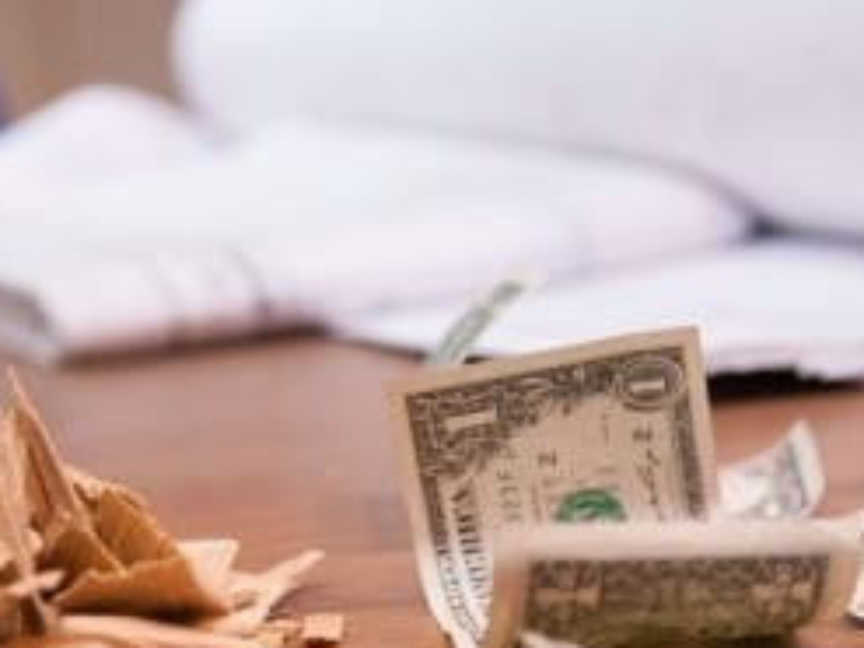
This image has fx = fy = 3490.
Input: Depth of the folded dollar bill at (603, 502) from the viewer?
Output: 69.2 cm
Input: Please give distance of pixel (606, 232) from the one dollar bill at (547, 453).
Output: 46.7 cm
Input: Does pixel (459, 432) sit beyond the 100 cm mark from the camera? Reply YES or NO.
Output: NO
